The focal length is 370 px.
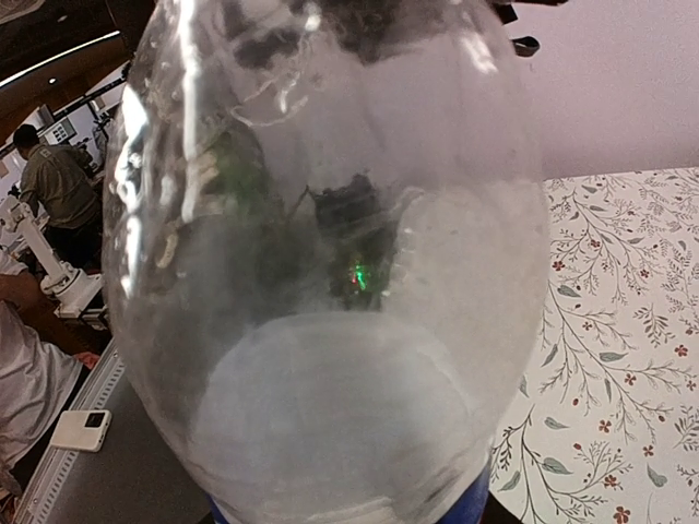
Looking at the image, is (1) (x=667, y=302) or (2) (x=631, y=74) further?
(2) (x=631, y=74)

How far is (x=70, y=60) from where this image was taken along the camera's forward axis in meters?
3.133

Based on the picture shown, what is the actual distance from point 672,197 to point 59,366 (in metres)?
1.428

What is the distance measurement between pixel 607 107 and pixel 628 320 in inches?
16.72

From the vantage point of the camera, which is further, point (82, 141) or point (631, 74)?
point (82, 141)

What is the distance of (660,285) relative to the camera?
1.196 feet

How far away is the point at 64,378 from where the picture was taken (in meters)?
0.781

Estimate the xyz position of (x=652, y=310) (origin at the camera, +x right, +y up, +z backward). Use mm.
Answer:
(367, -62, -347)

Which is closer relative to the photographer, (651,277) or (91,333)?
(651,277)

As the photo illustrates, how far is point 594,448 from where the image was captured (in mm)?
270

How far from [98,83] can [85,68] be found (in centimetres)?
58.2

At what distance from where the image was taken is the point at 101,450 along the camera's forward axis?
45.0 centimetres

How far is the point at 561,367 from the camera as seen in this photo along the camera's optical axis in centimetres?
35.0

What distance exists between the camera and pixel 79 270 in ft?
2.686

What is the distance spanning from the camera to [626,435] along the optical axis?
0.263 m

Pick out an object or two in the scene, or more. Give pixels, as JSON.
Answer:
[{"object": "bottle", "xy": [329, 274]}]

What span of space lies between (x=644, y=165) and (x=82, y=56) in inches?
204.45

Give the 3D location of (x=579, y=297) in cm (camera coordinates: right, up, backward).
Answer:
(28.7, -4.7, -40.6)
